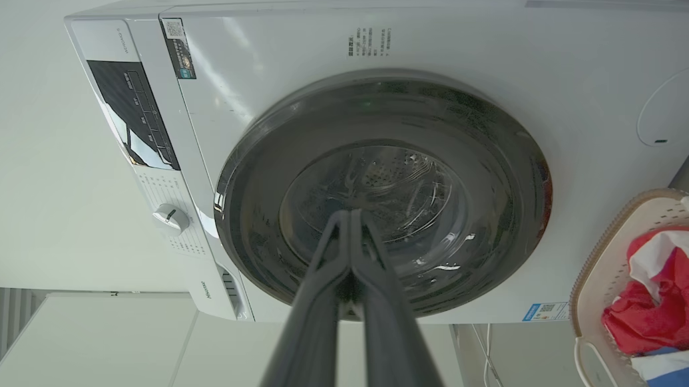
Find how much deeper point (577,143) is than point (620,11) in this image.
1: 93 millimetres 2: 42 millimetres
Answer: 1
Find how much deeper point (625,361) is than point (391,27) in this image.
1: 83 millimetres 2: 172 millimetres 3: 119 millimetres
Answer: 3
Find how much deeper point (200,155) is than point (135,20) in this image.
1: 211 millimetres 2: 109 millimetres
Answer: 2
Give an estimate of the distance between point (200,155) and point (558,333).
1: 921 millimetres 2: 461 millimetres
Answer: 1
How far is point (558,333) from me, looking through this camera?
1: 429 millimetres 2: 812 millimetres 3: 227 millimetres 4: 1537 millimetres
Answer: 2
